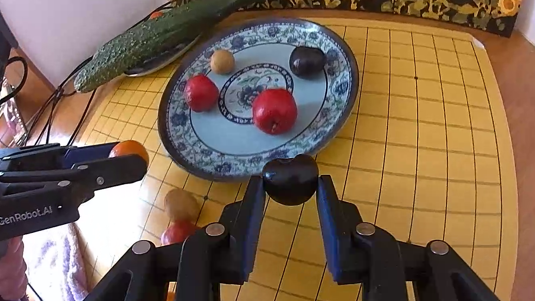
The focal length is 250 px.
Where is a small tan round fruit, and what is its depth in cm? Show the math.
Pixel: (221, 62)
Opposite edges: (222, 49), (222, 74)
Apparent size = 74 - 49 = 25 px
Physical size ~ 2.3 cm
Depth = focal length * physical size / apparent size = 250 * 2.3 / 25 = 23.0 cm
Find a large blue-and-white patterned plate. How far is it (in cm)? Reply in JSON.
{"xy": [219, 144], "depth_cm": 18.5}
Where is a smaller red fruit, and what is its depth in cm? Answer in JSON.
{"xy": [201, 91], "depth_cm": 18.8}
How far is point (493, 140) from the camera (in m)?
0.146
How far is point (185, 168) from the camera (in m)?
0.161
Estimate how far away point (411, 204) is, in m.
0.138
